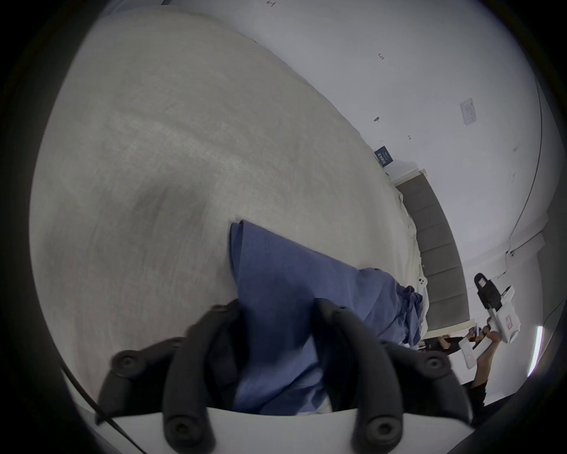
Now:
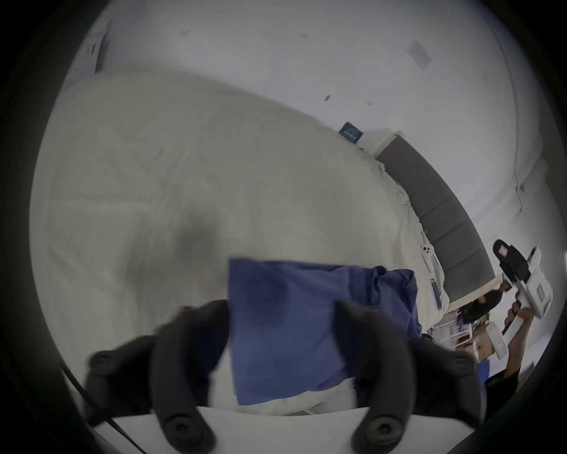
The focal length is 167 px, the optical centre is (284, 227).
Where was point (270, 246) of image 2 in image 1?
[361, 254]
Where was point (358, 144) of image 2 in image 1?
[385, 169]
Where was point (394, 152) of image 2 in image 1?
[414, 187]
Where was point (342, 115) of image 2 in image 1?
[382, 138]
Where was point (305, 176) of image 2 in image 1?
[367, 194]
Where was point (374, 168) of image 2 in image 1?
[396, 196]
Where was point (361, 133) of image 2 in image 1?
[391, 160]
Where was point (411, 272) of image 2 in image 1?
[421, 297]
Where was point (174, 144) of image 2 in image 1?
[287, 120]
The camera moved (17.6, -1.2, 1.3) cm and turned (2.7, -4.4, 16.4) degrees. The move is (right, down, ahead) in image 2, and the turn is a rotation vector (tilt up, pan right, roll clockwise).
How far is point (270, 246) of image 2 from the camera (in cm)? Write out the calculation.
Same point in image 1: (361, 254)
Lens distortion: too large to triangulate
Estimated depth ≈ 23.4 cm
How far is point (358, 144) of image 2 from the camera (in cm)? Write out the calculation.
Same point in image 1: (385, 169)
Lens distortion: too large to triangulate
Estimated depth ≈ 113.2 cm
